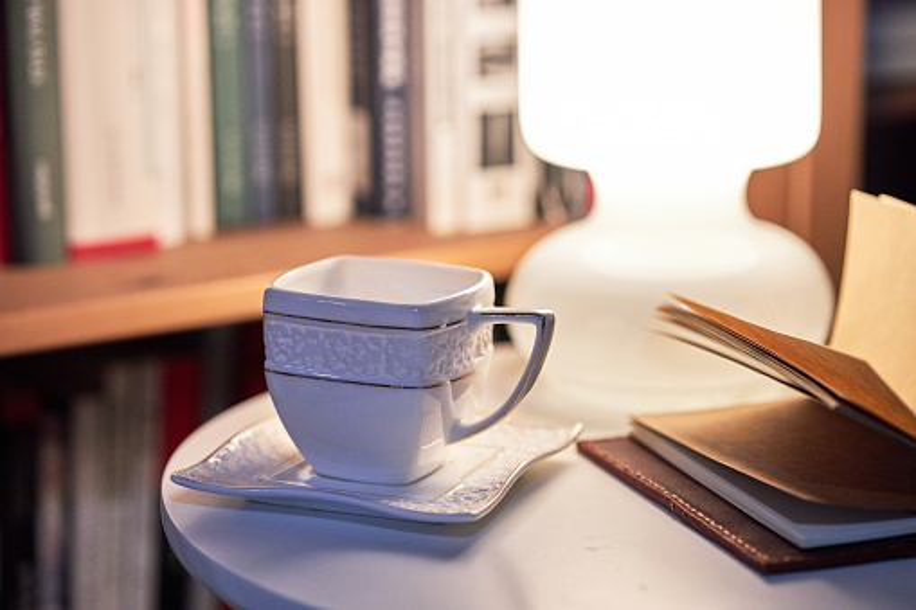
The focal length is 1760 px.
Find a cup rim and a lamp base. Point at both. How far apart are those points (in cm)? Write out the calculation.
Cup rim: at (380, 308), depth ≈ 66.3 cm
Lamp base: at (639, 281), depth ≈ 80.6 cm
Gap across the image ≈ 11.3 cm
Depth gap = 80.6 - 66.3 = 14.3 cm
Total distance = sqrt(gap across the image^2 + depth gap^2) = sqrt(11.3^2 + 14.3^2) = 18.2 cm
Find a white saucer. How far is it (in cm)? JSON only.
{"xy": [416, 501], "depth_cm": 67.7}
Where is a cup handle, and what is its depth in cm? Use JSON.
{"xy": [531, 366], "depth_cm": 69.7}
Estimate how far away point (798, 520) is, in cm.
64.7
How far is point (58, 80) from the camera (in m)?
1.002
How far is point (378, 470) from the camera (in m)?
0.689
